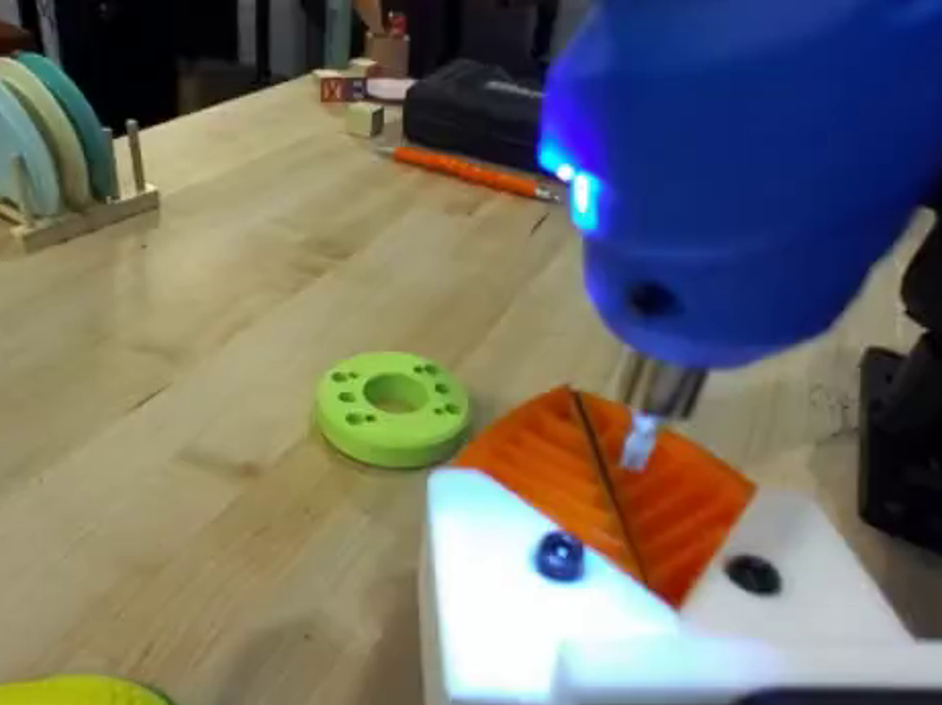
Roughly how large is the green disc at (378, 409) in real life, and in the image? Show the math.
Physical size: about 8.7 cm
Endpoints: (315, 409), (468, 409)
Size in pixels = 468 - 315 = 153 px
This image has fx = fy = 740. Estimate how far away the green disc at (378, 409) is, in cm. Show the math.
Distance = focal length * physical size / size in pixels = 740 * 8.7 / 153 = 42.1 cm
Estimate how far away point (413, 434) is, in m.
0.403
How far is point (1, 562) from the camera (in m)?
0.334
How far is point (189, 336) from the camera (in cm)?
49.0
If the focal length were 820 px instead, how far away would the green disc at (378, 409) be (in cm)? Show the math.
Distance = focal length * physical size / size in pixels = 820 * 8.7 / 153 = 46.6 cm
